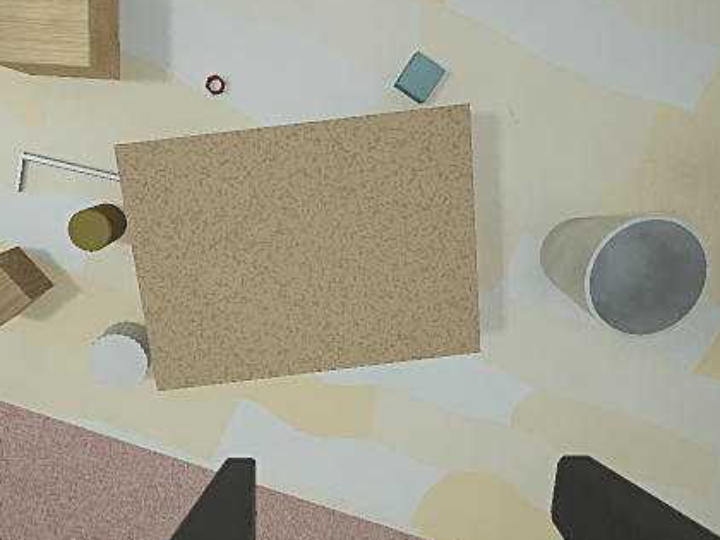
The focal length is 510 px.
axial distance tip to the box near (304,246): 9 inches
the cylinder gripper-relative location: Left 6 inches, up 0 inches, forward 10 inches
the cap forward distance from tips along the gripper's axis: 11 inches
